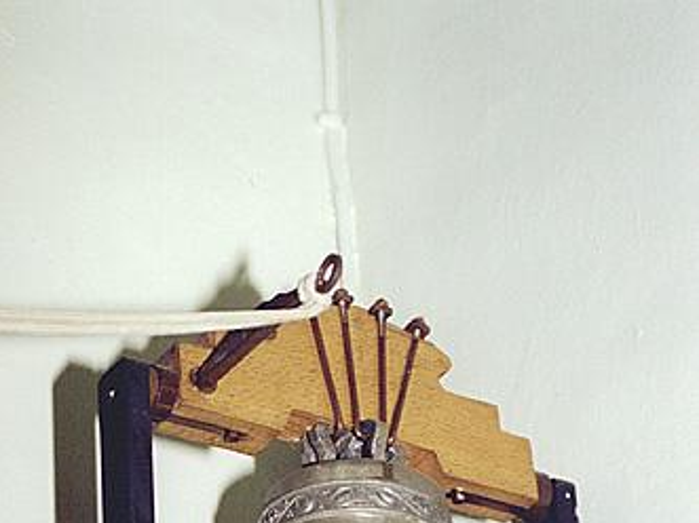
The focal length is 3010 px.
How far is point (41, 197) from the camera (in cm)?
289.7
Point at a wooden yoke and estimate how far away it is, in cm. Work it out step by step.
Location: (303, 401)
Opposite edges: (155, 363), (531, 448)
Size in pixels = √((531 − 155)² + (448 − 363)²) = 385 px
Actual size ≈ 32.6 cm
Depth = focal length × actual size ÷ size in pixels = 3010 × 32.6 ÷ 385 = 254.9 cm
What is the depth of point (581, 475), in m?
2.684
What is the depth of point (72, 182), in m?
2.925
